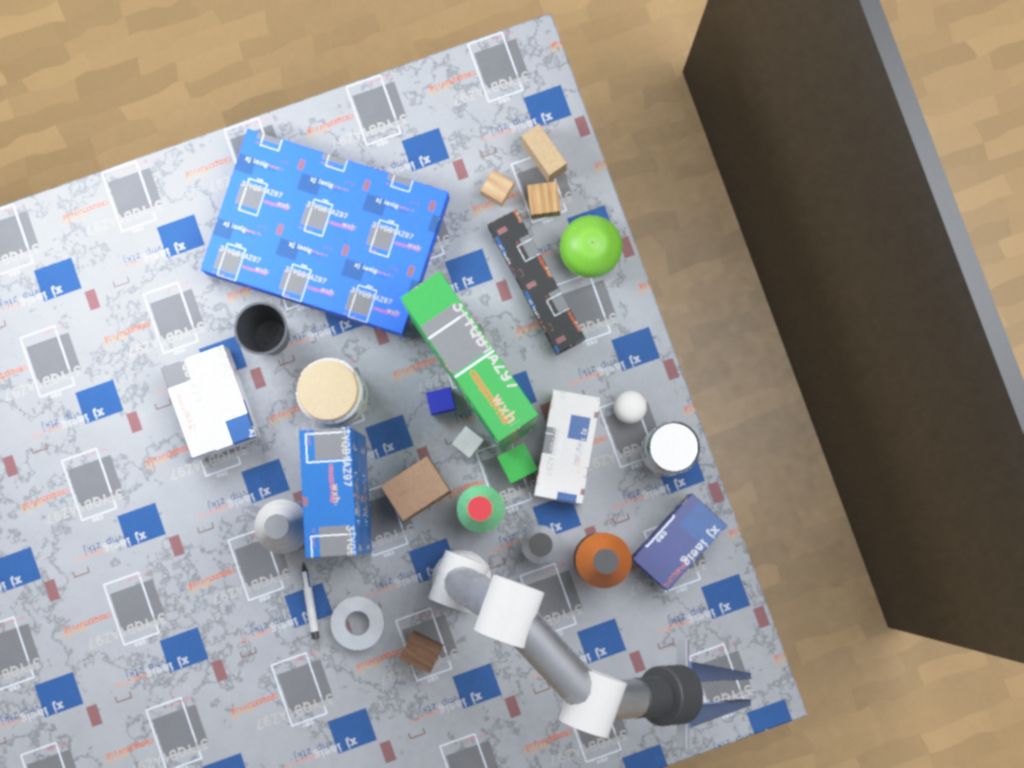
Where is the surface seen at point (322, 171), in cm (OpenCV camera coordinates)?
(-24.6, -27.6, 246.8)

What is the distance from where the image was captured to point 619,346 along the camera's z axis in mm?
2502

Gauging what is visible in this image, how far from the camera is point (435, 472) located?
239.5cm

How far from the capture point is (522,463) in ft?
8.044

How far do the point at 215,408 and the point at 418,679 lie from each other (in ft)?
1.438

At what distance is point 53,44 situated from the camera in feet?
10.734

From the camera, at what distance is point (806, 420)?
10.555 ft

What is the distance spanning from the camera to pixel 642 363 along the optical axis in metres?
2.500

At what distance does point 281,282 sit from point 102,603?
480mm

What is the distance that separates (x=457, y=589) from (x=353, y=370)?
33.4 cm

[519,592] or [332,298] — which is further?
[332,298]

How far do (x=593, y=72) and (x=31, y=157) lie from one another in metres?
0.974

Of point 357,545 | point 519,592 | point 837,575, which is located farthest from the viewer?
point 837,575

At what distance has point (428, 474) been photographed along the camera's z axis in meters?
2.395

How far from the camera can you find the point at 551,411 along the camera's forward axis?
7.950 ft

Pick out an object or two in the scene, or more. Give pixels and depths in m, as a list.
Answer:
- box (678, 541): 2.406 m

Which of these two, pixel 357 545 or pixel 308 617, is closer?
pixel 357 545

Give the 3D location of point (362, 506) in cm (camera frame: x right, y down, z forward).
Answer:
(-18.6, 15.3, 237.1)
